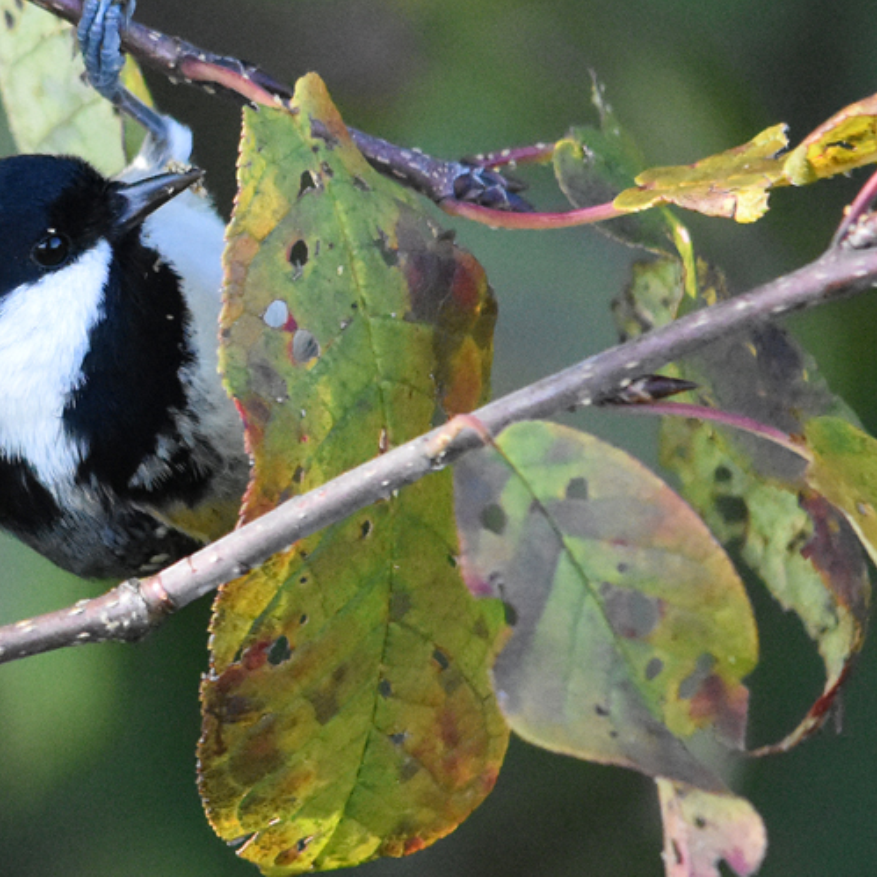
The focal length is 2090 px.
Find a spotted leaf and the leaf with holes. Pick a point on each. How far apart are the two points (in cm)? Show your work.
Spotted leaf: pixel (605, 601), depth ≈ 17.5 cm
Leaf with holes: pixel (760, 475), depth ≈ 18.7 cm
Gap in the image plane ≈ 1.9 cm
Depth gap = 18.7 - 17.5 = 1.2 cm
Distance = √(gap in the image plane² + depth gap²) = √(1.9² + 1.2²) = 2.2 cm
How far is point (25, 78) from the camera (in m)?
0.243
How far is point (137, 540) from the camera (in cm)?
25.6
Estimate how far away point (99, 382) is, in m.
0.247
